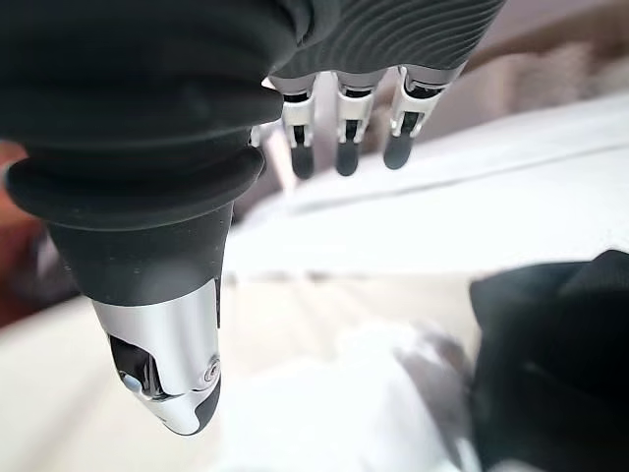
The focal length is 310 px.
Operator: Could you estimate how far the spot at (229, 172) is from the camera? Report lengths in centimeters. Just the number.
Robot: 6.2
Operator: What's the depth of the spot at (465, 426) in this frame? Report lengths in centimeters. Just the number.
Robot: 15.5
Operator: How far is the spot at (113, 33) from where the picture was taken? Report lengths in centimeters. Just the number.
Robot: 4.0
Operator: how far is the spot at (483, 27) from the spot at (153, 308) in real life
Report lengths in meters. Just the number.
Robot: 0.114
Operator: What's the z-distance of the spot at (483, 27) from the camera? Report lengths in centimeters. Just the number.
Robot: 8.6
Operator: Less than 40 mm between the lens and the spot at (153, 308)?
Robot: No
